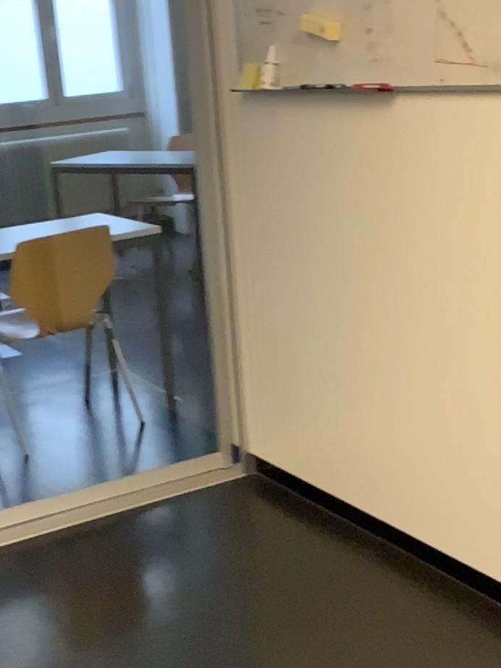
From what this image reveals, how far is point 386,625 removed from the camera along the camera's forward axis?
2910 millimetres

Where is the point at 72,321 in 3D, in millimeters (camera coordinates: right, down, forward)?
(-675, -47, 4358)

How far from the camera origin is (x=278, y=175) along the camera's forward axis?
11.5 feet

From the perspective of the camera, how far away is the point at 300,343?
3.56 metres

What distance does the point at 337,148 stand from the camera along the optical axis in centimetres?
318

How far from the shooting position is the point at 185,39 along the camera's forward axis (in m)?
3.76

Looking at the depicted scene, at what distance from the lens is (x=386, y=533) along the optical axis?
3.33 meters

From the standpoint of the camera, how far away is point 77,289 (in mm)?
4287

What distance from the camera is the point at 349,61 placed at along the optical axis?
119 inches

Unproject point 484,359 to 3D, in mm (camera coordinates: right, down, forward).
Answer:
(563, 62, 2824)

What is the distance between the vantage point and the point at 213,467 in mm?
3972
